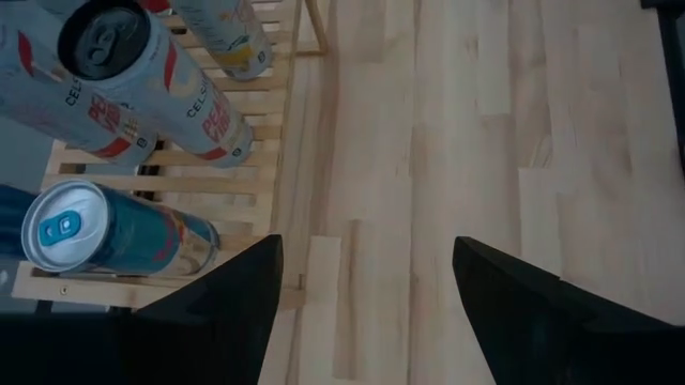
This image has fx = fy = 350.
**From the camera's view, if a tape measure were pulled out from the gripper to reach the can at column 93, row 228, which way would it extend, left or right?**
left

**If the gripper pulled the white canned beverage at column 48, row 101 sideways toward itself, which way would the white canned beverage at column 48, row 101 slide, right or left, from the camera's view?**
right

